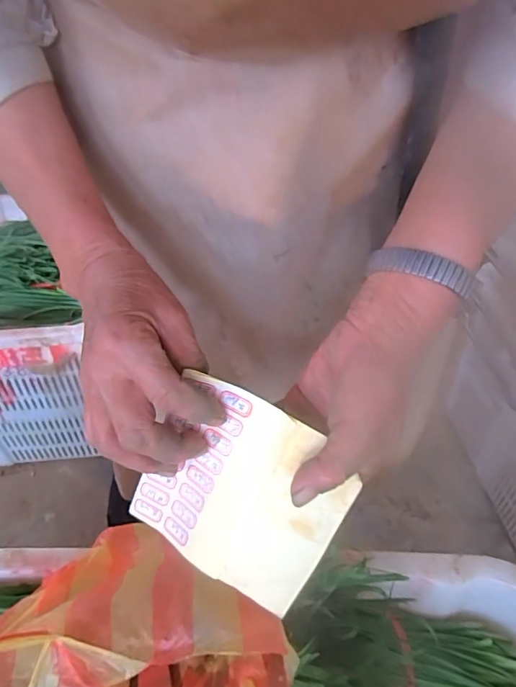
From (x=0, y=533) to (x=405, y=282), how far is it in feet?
2.73

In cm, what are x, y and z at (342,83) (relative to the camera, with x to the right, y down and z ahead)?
(4.9, -15.0, 26.8)

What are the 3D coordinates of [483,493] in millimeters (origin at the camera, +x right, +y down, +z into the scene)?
(420, 280, 866)

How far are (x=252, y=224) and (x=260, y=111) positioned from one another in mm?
72

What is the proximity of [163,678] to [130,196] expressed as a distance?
345mm

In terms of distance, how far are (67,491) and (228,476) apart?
0.70m

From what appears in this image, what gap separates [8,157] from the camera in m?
0.30

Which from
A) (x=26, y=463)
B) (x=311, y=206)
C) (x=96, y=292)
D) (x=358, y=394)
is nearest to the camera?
(x=358, y=394)

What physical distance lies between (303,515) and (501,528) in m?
0.71

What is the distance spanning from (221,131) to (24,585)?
1.368 feet

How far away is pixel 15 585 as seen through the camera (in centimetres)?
41.6

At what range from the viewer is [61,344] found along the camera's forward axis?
666 mm

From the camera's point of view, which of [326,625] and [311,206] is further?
[326,625]

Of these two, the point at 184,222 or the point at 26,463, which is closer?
the point at 184,222

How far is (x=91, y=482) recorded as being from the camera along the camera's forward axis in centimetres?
88.4

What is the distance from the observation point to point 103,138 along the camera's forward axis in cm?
32.9

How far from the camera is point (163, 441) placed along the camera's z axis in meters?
0.26

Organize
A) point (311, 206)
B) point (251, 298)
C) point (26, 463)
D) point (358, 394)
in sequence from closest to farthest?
1. point (358, 394)
2. point (311, 206)
3. point (251, 298)
4. point (26, 463)

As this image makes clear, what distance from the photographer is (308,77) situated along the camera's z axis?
261mm

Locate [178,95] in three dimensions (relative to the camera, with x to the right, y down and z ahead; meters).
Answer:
(-0.048, -0.149, 0.278)

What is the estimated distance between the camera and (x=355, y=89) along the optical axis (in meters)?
0.28

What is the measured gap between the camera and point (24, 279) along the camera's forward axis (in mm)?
848
